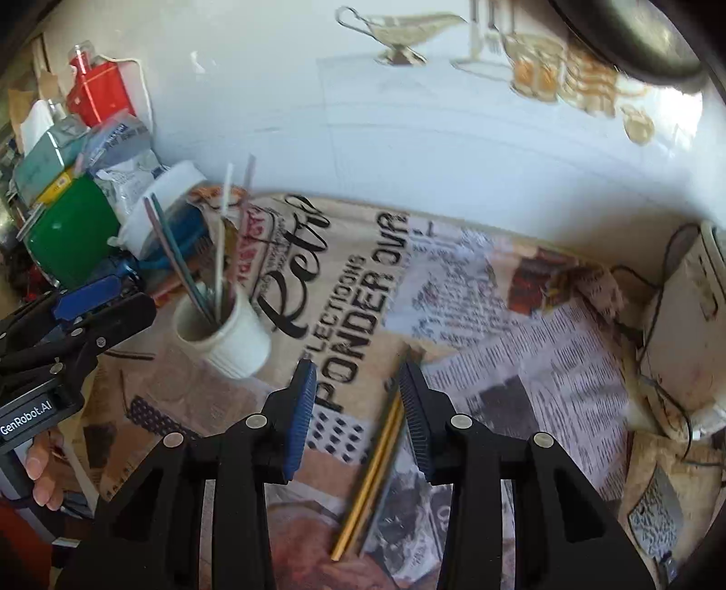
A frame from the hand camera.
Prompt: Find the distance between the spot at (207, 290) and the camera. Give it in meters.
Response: roughly 0.279 metres

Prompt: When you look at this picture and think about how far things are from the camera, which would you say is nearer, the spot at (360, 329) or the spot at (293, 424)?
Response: the spot at (293, 424)

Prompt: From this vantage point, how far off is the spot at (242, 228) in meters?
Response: roughly 0.465 metres

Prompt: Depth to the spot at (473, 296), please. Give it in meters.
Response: roughly 0.335 metres

